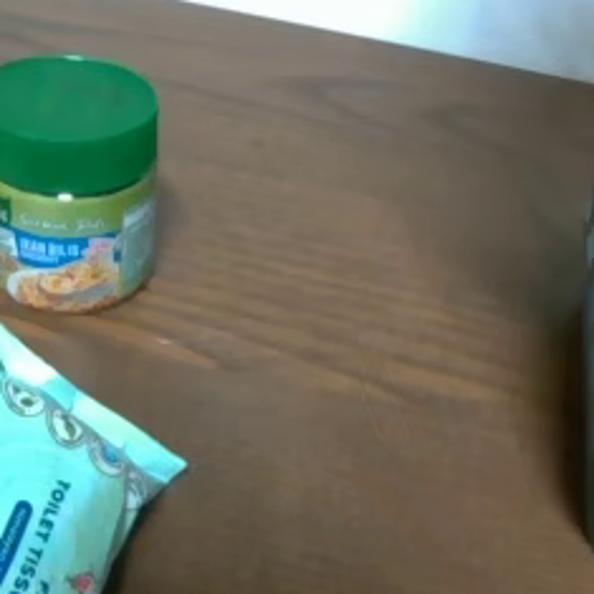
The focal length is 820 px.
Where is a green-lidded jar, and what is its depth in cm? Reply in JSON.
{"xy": [64, 109], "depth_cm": 29.6}
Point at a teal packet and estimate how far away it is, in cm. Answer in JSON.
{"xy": [51, 471], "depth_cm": 22.5}
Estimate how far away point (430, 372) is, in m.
0.347
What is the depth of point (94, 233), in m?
0.309
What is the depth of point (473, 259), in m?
0.417
